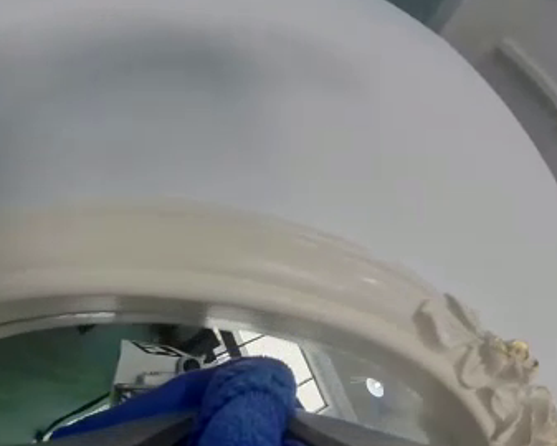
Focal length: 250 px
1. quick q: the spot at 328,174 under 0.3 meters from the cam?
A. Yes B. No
A.
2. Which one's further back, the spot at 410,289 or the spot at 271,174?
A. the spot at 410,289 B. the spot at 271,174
B.
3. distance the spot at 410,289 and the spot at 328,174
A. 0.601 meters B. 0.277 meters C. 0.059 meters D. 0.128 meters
D.
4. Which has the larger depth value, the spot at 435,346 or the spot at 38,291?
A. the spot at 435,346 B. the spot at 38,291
A.
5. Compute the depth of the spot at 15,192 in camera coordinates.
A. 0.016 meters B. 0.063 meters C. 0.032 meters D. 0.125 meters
D.
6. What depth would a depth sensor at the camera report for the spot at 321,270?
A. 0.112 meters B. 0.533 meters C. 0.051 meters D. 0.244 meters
A.
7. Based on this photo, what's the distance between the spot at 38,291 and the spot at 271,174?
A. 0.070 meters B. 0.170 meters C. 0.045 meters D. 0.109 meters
B.
